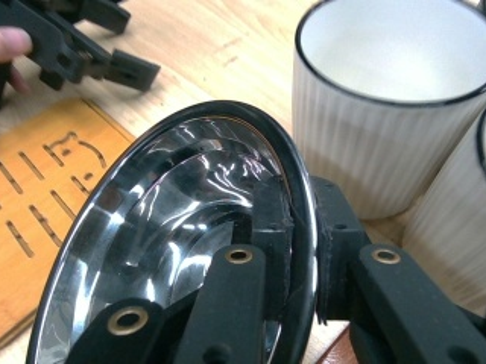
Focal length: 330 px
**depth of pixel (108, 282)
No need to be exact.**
Roughly 16 cm.

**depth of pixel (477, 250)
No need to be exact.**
Roughly 11 cm.

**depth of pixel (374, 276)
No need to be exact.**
Roughly 6 cm.

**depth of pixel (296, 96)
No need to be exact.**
Roughly 15 cm.

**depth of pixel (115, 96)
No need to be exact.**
Roughly 28 cm.

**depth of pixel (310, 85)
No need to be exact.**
Roughly 13 cm.

